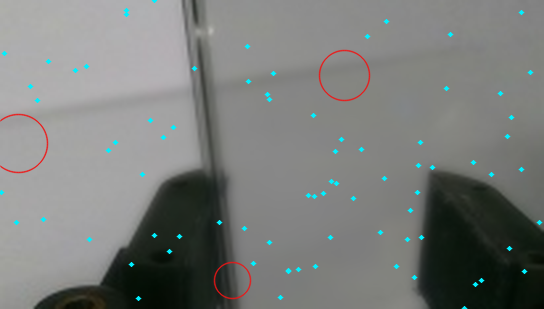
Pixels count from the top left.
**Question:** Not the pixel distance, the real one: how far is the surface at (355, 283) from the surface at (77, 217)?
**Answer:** 0.095m

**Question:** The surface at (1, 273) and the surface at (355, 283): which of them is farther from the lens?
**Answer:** the surface at (1, 273)

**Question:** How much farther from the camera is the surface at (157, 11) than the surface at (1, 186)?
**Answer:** 0.082m

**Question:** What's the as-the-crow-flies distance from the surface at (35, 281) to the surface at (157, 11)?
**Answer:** 0.141m

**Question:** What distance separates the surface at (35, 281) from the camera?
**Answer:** 0.159m

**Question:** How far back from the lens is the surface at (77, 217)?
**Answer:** 0.176m

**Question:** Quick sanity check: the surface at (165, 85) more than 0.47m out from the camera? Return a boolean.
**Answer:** false

